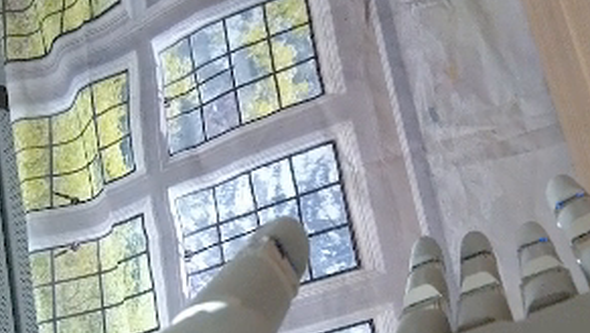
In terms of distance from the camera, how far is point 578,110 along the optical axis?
431mm

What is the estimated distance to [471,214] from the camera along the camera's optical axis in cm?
54.7

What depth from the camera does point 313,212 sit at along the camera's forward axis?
637 millimetres

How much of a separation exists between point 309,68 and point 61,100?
50.3 cm

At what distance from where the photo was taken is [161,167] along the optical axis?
2.567 feet

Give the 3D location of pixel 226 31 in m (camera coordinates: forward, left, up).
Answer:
(0.769, 0.094, 0.187)

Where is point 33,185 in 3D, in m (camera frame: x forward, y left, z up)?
(0.921, 0.426, -0.038)

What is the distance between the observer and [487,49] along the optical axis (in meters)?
0.588

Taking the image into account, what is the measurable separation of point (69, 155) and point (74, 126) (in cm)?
4.7

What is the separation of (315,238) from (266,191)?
10.0 cm

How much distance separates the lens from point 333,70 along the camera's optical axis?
669 millimetres

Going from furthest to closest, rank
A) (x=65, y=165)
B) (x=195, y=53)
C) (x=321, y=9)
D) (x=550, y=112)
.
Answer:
(x=65, y=165) → (x=195, y=53) → (x=321, y=9) → (x=550, y=112)

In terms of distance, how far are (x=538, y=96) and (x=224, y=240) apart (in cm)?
48.0

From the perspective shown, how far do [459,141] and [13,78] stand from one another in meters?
0.840

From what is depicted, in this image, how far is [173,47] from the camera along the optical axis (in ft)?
2.686

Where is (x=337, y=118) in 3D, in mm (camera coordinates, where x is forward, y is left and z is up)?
(650, -64, 60)

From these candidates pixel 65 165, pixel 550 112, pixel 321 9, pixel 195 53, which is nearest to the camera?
pixel 550 112

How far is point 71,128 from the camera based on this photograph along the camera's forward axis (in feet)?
3.088

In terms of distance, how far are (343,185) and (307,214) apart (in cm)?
6.3

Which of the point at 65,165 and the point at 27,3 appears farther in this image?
the point at 27,3

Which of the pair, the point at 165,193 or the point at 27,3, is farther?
the point at 27,3

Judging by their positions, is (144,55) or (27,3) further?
(27,3)

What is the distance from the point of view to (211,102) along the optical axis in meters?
0.757
